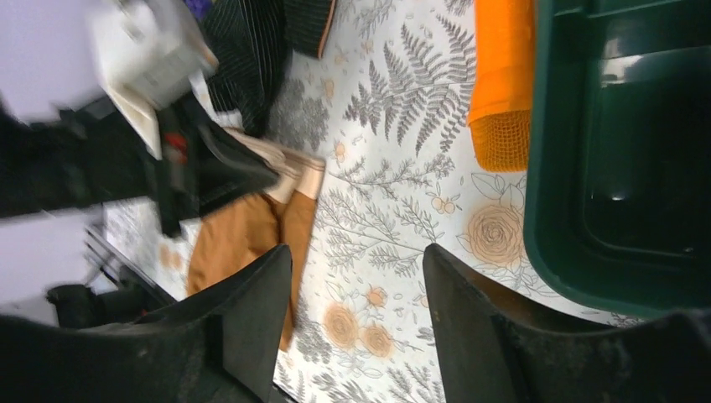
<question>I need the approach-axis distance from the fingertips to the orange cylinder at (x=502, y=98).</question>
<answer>8.7 cm</answer>
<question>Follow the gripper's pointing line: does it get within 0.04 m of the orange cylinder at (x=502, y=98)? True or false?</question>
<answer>false</answer>
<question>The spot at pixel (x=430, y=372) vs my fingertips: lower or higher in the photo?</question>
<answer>lower</answer>
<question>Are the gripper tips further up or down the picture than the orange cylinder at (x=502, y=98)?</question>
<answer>down</answer>
